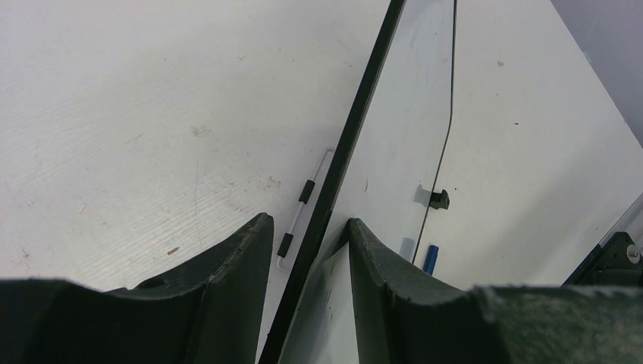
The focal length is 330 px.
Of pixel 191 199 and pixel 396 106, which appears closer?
pixel 396 106

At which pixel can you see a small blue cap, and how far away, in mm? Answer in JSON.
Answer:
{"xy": [430, 258], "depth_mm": 411}

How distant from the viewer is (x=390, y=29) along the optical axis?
5.93 inches

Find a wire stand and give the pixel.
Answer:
(303, 202)

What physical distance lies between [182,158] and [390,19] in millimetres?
271

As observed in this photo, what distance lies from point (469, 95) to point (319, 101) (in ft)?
0.770

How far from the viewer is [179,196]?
343 millimetres

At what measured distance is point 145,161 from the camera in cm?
33.9

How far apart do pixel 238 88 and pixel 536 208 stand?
1.491 feet

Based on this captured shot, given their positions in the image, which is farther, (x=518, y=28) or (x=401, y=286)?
(x=518, y=28)

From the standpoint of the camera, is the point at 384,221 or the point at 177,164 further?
the point at 177,164

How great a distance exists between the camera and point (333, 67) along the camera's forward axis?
16.56 inches

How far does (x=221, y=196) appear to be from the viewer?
0.356 meters

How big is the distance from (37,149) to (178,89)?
145mm

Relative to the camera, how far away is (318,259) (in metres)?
0.125

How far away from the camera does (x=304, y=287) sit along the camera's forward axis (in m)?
0.116

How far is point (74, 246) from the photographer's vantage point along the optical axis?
1.014ft

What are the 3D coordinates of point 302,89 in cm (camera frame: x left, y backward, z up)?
(2.1, -40.3, 11.8)

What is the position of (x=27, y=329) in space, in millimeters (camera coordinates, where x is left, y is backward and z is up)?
(28, -31, -14)
